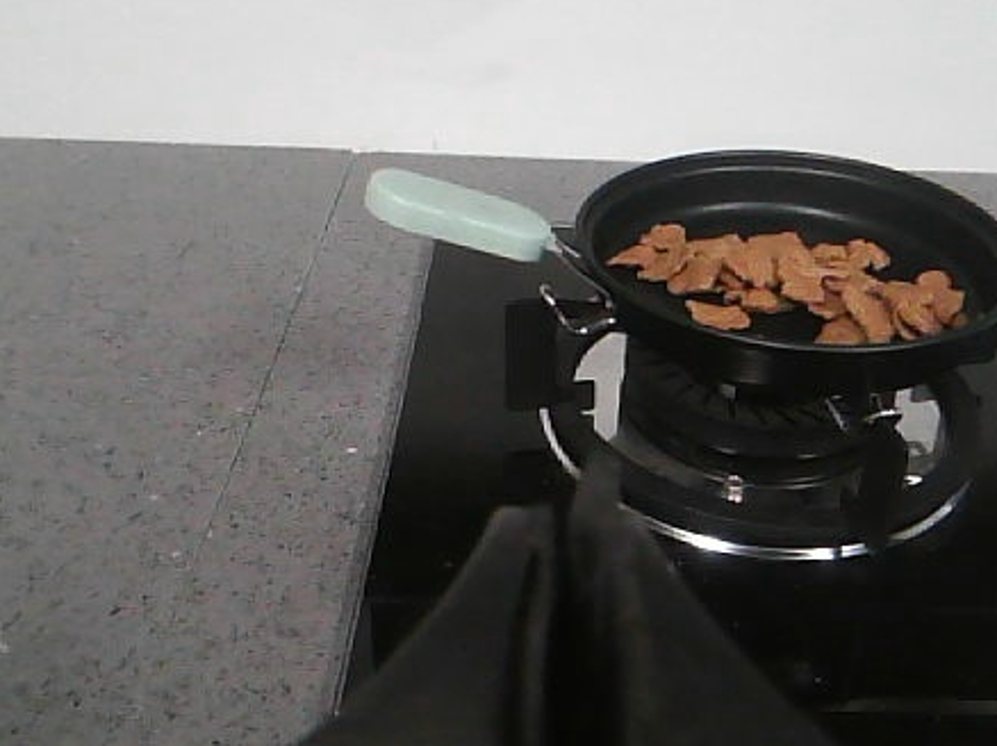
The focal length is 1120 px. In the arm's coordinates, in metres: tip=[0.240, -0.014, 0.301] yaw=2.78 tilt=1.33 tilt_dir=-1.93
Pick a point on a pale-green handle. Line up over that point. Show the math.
Pale-green handle: pixel (458, 212)
Spot straight below the gripper: (573, 657)
Error right in the image ≈ -0.034 m
Error up in the image ≈ 0.254 m
Image right, in the arm's axes = (cos(yaw), sin(yaw)) = (cos(2.78), sin(2.78)) = (-0.935, 0.354)
Image up, in the arm's axes = (-sin(yaw), cos(yaw)) = (-0.354, -0.935)
Move = error right · image right + error up · image up = -0.034 · (-0.935, 0.354) + 0.254 · (-0.354, -0.935) = (-0.058, -0.250) m
Goal = tip + move = (0.240, -0.014) + (-0.058, -0.250) = (0.182, -0.264) m
Length of the move = √((-0.058)² + (-0.250)²) = 0.257 m
Lined up before moving (within 0.02 m)? 0.257 ≥ 0.02, so no
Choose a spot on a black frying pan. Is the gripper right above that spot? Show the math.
Black frying pan: pixel (802, 264)
Spot straight below the gripper: (573, 657)
Error right in the image ≈ 0.095 m
Error up in the image ≈ 0.292 m
Image right, in the arm's axes = (cos(yaw), sin(yaw)) = (cos(2.78), sin(2.78)) = (-0.935, 0.354)
Image up, in the arm's axes = (-sin(yaw), cos(yaw)) = (-0.354, -0.935)
Move = error right · image right + error up · image up = 0.095 · (-0.935, 0.354) + 0.292 · (-0.354, -0.935) = (-0.192, -0.239) m
Goal = tip + move = (0.240, -0.014) + (-0.192, -0.239) = (0.048, -0.253) m
Length of the move = √((-0.192)² + (-0.239)²) = 0.307 m
Lined up (within 0.02 m)? 0.307 ≥ 0.02, so no
